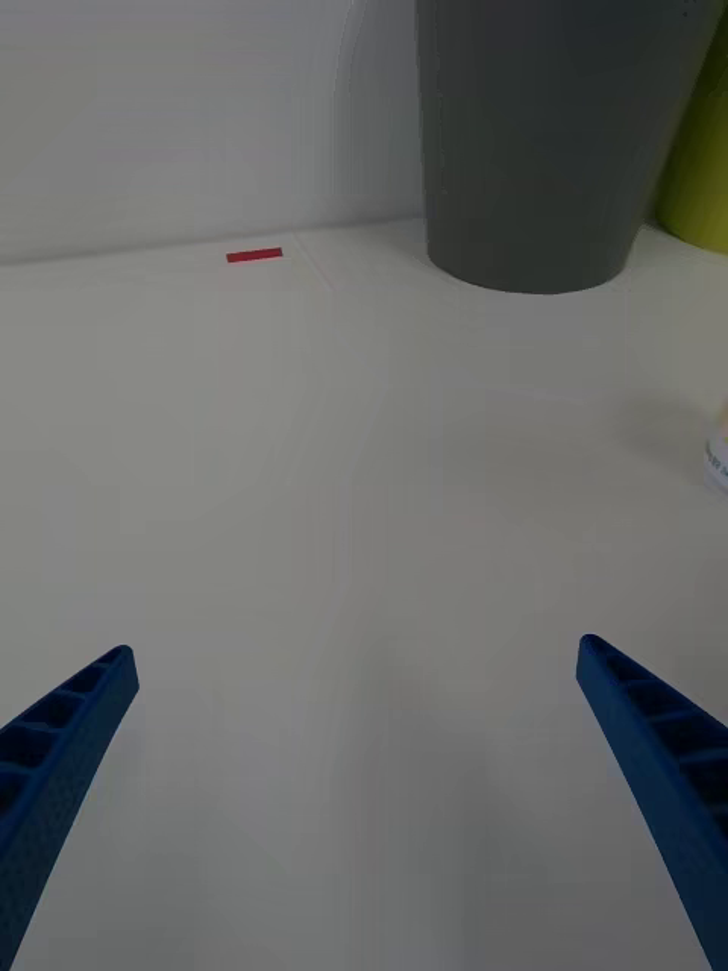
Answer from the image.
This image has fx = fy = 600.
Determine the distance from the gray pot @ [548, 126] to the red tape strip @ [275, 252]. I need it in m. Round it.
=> I get 0.23m.
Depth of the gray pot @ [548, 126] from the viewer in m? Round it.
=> Estimated at 0.35m.
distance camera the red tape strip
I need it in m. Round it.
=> It's 0.49m away.
